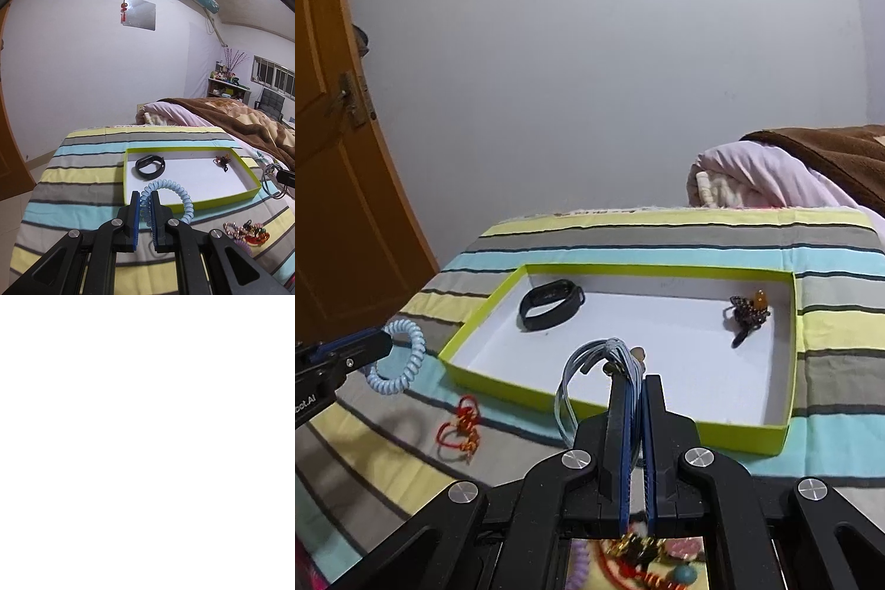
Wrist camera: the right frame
In the real world, how wide is the black wristband at (551,305)? Answer: Roughly 7.1 cm
Estimate the distance that separates the shallow green-rimmed box at (693,359) and the purple coil at (577,572). Answer: Roughly 17.4 cm
